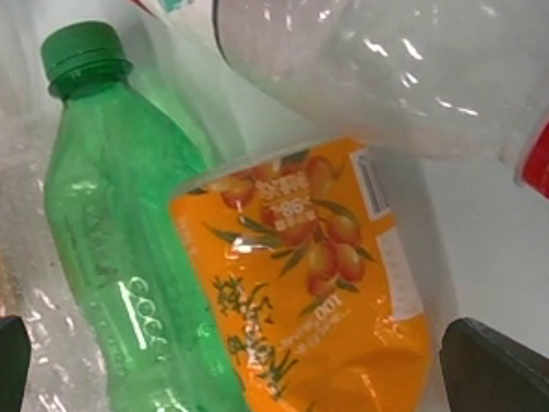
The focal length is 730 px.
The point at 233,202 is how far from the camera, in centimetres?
Around 18.8 cm
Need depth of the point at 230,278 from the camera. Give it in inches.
Around 7.5 in
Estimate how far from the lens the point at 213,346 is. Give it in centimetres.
Around 23.4 cm
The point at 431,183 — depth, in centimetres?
Around 21.9 cm
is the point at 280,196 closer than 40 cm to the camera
Yes
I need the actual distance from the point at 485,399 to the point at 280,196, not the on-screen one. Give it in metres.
Around 0.082 m
